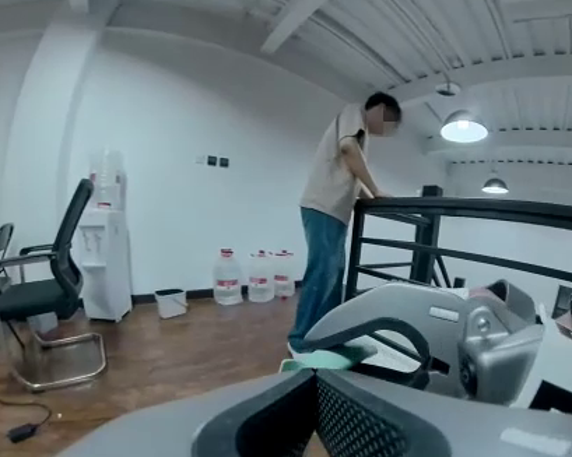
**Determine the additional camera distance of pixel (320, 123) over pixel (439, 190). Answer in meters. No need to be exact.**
Along the depth axis, pixel (320, 123) lies beyond pixel (439, 190) by 0.9 metres.

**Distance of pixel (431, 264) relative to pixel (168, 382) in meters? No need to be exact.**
The estimated distance from pixel (431, 264) to pixel (168, 382) is 2.1 metres.

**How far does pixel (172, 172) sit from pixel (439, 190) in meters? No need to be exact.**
Between pixel (439, 190) and pixel (172, 172), the distance is 2.3 metres.

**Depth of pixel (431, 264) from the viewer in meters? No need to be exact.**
The scene depth at pixel (431, 264) is 1.6 metres.

